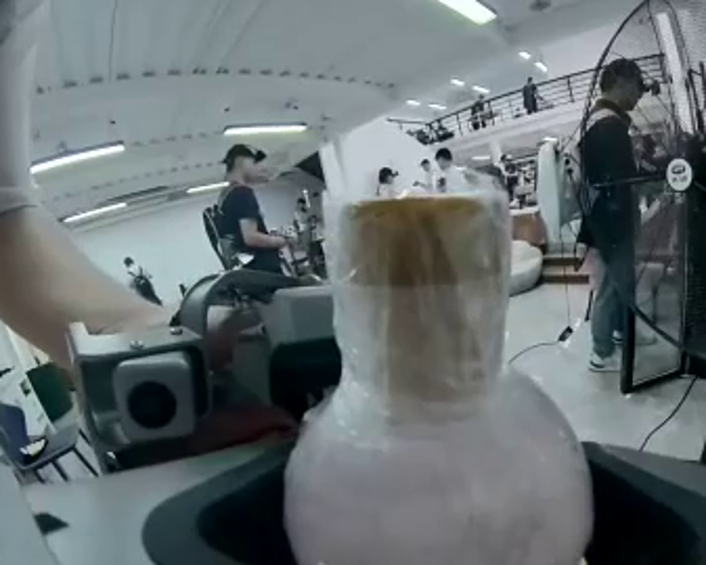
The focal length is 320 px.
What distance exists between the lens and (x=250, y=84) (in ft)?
12.367

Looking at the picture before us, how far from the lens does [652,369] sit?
1.186 metres

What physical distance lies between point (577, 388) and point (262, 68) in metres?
4.393

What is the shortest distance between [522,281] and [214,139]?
5308mm

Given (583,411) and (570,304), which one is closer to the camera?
(583,411)

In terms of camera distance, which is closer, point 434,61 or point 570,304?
point 570,304

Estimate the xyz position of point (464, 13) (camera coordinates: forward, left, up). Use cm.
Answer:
(217.4, -79.4, 235.0)

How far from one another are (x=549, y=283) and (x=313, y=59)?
151.27 inches

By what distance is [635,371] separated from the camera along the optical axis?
1.238 metres

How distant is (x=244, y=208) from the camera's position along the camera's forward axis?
89.87 inches

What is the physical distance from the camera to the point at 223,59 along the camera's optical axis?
9.991 feet

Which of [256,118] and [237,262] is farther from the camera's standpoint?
[256,118]

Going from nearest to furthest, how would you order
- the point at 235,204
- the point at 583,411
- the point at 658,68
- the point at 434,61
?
the point at 658,68
the point at 583,411
the point at 235,204
the point at 434,61

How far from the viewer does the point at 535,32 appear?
2.807 meters

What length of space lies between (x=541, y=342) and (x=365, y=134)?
5182 mm

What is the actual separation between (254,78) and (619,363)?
462.1 cm

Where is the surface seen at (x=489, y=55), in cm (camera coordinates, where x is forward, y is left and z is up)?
(340.8, -158.9, 303.0)

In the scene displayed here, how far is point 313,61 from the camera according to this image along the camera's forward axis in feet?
11.628

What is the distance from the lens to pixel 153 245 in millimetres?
6449

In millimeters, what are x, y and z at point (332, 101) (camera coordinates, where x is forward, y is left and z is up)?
(4805, 439, 2845)

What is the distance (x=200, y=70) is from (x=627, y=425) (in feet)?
15.316

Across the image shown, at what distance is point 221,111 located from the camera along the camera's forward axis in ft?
14.291

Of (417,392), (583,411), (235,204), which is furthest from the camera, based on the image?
(235,204)
